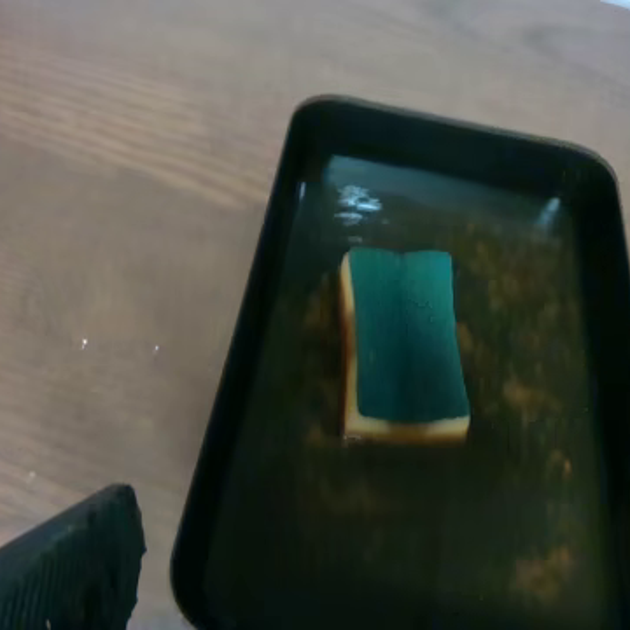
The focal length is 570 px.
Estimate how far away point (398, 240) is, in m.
0.325
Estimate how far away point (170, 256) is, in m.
0.301
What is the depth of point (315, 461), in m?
0.256
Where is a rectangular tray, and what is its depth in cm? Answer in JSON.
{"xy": [343, 534], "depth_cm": 24.2}
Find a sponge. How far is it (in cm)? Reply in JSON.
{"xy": [405, 385], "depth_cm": 25.2}
